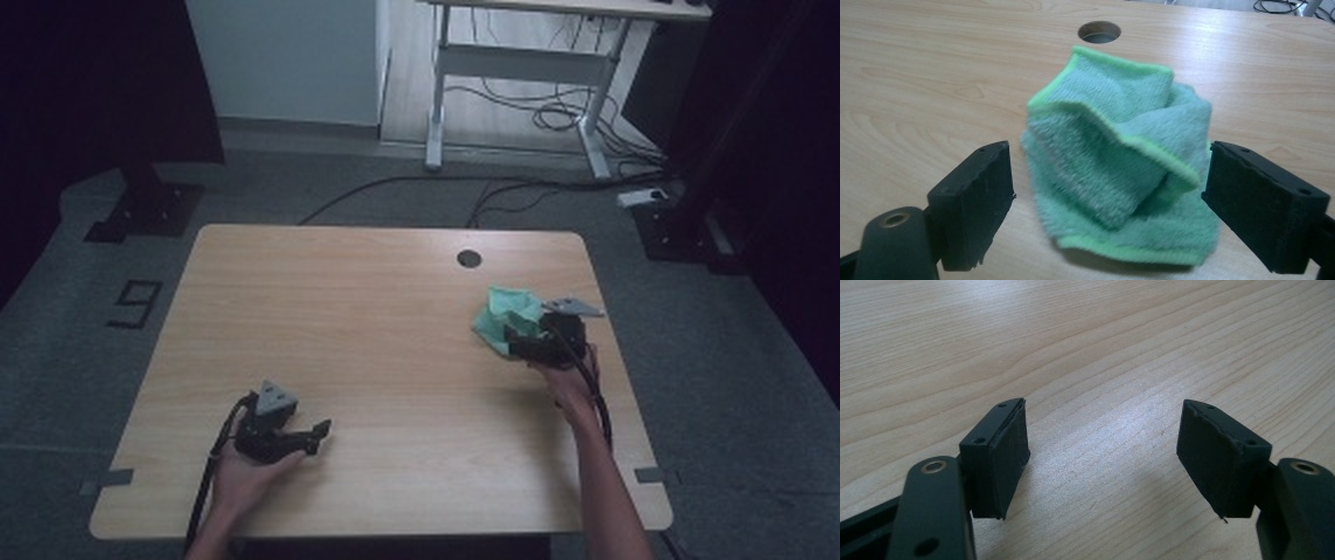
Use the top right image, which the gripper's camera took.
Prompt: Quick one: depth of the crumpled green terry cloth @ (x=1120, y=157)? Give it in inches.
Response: 5.2 in

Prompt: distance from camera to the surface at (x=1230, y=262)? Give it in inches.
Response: 5.5 in

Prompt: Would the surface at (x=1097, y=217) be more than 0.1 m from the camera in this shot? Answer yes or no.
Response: yes

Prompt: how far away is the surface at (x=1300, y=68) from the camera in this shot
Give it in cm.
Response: 23.6 cm

